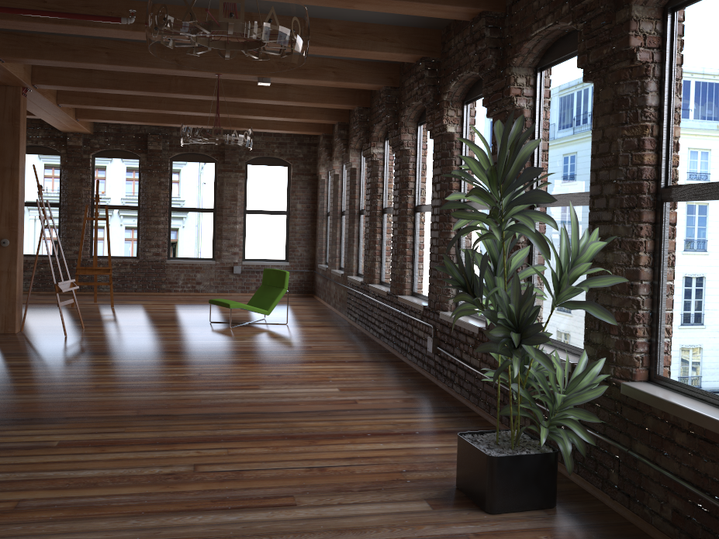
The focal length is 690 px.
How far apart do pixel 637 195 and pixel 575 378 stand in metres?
1.04

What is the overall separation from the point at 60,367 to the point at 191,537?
4.12m

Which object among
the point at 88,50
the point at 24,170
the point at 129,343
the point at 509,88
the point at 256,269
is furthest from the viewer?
the point at 256,269

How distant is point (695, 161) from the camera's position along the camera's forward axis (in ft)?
11.3

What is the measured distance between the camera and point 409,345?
760cm

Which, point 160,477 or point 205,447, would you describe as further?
point 205,447

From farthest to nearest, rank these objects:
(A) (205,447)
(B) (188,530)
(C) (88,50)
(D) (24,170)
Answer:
(D) (24,170), (C) (88,50), (A) (205,447), (B) (188,530)

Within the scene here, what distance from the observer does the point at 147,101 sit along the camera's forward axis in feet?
33.2

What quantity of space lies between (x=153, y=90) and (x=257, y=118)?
7.24 ft

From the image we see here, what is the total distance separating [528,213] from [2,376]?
5159 millimetres

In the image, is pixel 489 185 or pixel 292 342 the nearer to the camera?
pixel 489 185

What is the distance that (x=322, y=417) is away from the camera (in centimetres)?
534

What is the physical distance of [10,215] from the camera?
27.9 feet

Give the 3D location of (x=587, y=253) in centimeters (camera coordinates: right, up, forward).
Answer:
(113, 8, 341)

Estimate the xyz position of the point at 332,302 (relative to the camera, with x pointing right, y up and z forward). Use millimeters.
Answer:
(-481, -573, 12196)

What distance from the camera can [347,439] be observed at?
15.8 ft

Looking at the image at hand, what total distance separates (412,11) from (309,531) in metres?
3.73

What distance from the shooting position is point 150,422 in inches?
200

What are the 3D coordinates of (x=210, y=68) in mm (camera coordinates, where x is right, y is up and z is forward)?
(-823, 1110, 3747)

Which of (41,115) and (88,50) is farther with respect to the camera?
(41,115)

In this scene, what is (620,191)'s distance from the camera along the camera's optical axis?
376 cm

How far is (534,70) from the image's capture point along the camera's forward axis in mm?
5058

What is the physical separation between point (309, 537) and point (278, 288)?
6.95 meters
